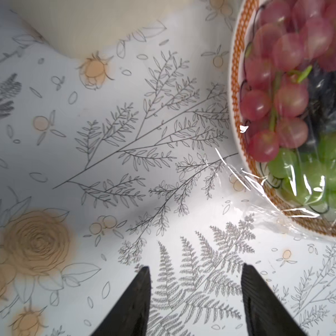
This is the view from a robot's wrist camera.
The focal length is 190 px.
Q1. How far must the end effector move forward until its tips are level with the plate seen at (235, 73)?
A1. The plate seen at (235, 73): 6.5 cm.

Q2. The plate seen at (235, 73) sits on which side of the fingers, left or right?
A2. Going by the photo, right.

